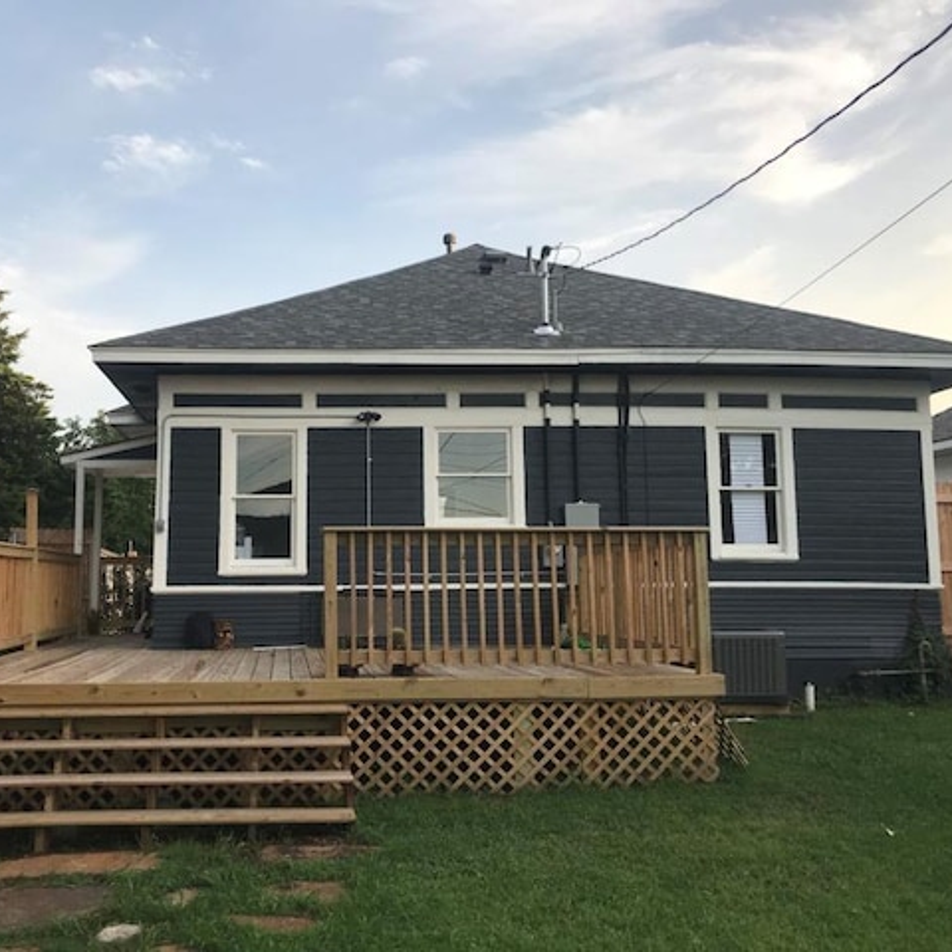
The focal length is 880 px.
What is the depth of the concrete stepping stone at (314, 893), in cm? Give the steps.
Edges: (277, 891), (344, 891)
Actual size ~ 28.3 cm
Size in the image = 344 - 277 = 67 px
Distance from the camera = focal length * actual size / size in the image = 880 * 28.3 / 67 = 371.7 cm
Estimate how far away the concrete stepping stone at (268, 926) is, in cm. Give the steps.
Edges: (233, 921), (316, 924)
Actual size ~ 31.7 cm
Size in the image = sqrt((316 - 233)**2 + (924 - 921)**2) = 83 px
Distance from the camera = focal length * actual size / size in the image = 880 * 31.7 / 83 = 336.1 cm
